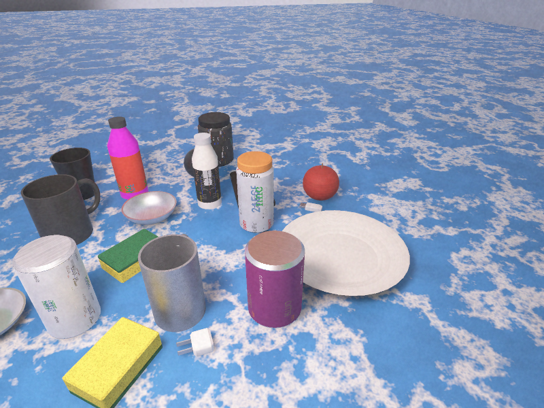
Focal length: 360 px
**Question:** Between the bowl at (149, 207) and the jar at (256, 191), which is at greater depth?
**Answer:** My answer is the bowl.

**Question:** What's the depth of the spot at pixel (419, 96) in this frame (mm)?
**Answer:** The camera is 1328 millimeters from the spot at pixel (419, 96).

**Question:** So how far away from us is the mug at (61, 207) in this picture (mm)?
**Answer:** Close to 575 millimeters.

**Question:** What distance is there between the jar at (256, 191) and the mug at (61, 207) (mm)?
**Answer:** Roughly 310 millimeters in a straight line.

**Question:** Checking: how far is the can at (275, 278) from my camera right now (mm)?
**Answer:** About 421 millimeters from the camera.

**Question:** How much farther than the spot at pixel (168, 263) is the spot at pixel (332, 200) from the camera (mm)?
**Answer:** I'd say 243 millimeters.

